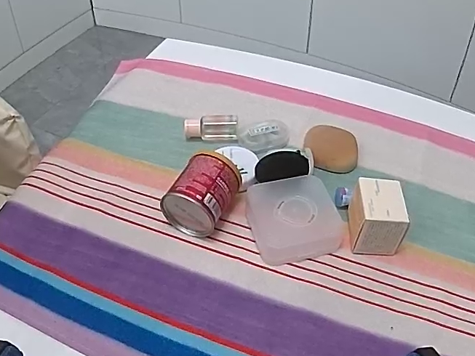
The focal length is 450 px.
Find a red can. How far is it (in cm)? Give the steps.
Position in the image: (201, 192)
Opposite edges: (179, 228), (227, 160)
Apparent size = sqrt((227 - 179)^2 + (228 - 160)^2) = 83 px
True size: about 7.8 cm
Distance = focal length * true size / apparent size = 450 * 7.8 / 83 = 42.3 cm
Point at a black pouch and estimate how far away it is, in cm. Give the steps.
Position in the image: (283, 165)
Opposite edges: (254, 169), (309, 160)
Apparent size = sqrt((309 - 254)^2 + (169 - 160)^2) = 56 px
True size: about 5.5 cm
Distance = focal length * true size / apparent size = 450 * 5.5 / 56 = 44.2 cm
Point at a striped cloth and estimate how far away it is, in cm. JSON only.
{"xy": [279, 299], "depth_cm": 38.2}
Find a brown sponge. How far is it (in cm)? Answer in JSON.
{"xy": [330, 147], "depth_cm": 47.9}
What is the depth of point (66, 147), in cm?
51.4
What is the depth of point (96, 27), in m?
1.673
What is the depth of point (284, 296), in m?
0.384
